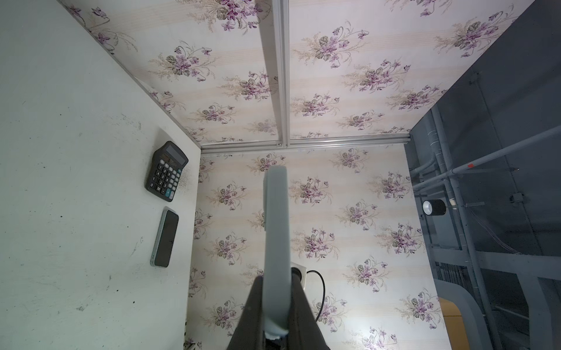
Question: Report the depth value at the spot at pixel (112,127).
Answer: Around 429 millimeters.

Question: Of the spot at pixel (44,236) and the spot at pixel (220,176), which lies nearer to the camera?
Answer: The spot at pixel (44,236).

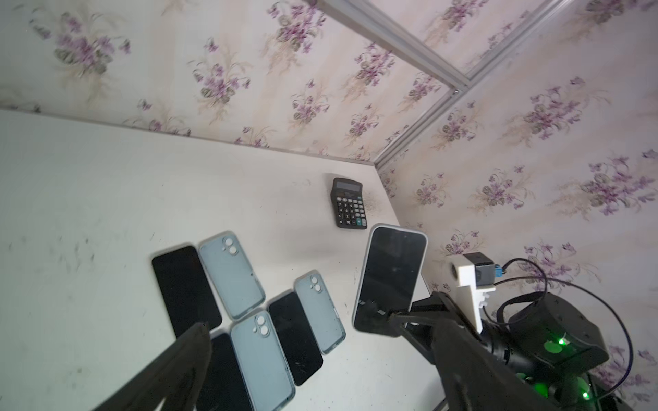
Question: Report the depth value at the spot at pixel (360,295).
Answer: Around 310 millimeters.

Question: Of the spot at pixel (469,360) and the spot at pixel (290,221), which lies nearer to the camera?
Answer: The spot at pixel (469,360).

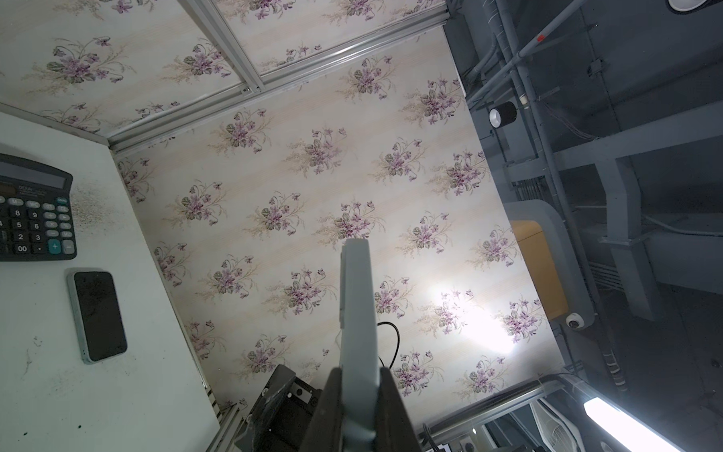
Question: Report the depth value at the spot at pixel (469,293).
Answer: Around 817 millimeters.

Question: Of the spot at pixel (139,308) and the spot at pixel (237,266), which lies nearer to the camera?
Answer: The spot at pixel (139,308).

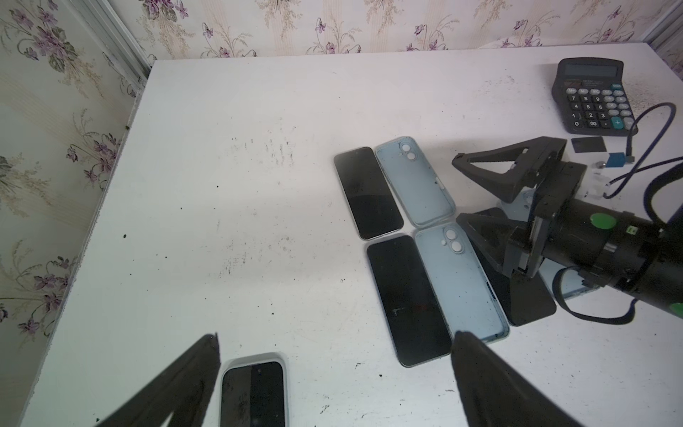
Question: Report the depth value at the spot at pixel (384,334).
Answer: Around 305 millimeters.

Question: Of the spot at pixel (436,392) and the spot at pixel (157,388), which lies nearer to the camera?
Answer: The spot at pixel (157,388).

